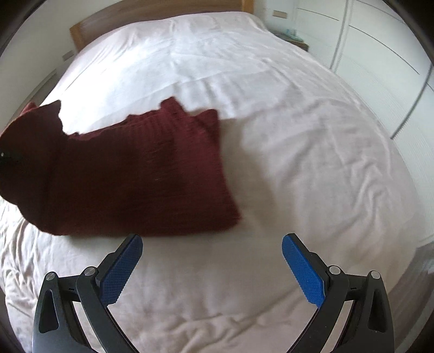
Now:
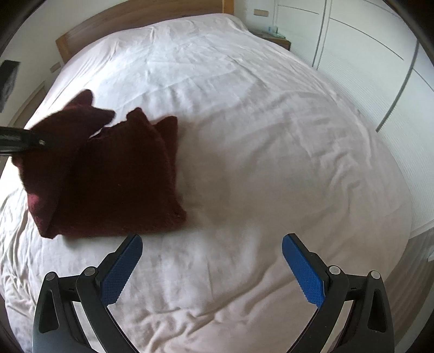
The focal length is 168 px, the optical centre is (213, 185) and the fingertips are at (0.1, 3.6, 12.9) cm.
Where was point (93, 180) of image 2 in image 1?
[122, 172]
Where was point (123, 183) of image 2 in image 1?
[163, 177]
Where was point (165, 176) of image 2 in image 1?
[215, 171]
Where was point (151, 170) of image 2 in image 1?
[198, 165]
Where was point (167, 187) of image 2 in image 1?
[218, 185]
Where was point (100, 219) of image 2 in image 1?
[131, 217]
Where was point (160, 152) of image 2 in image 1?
[206, 145]
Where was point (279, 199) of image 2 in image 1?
[320, 203]
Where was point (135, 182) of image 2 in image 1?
[179, 177]
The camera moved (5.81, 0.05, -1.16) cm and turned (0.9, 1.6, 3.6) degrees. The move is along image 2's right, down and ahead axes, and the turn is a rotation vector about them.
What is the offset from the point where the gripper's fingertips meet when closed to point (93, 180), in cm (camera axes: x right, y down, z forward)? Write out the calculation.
Same point in image 1: (122, 172)
Lens distortion: too large to triangulate
Estimated depth ~ 21.5 cm
Right of the camera ~ -18.9 cm
Down from the camera ~ -0.7 cm
Offset = (right, down, depth) - fingertips = (-18.9, -0.7, 21.5) - (0.1, 3.6, 12.9) = (-19.0, -4.3, 8.6) cm
Would the fingertips close on that exact spot? no
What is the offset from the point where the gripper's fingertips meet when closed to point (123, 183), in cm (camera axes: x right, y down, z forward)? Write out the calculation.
Same point in image 1: (163, 177)
Lens distortion: too large to triangulate
Estimated depth ~ 21.2 cm
Right of the camera ~ -12.6 cm
Down from the camera ~ -0.3 cm
Offset = (right, down, depth) - fingertips = (-12.6, -0.3, 21.2) - (0.1, 3.6, 12.9) = (-12.7, -3.9, 8.3) cm
Would the fingertips close on that exact spot? no
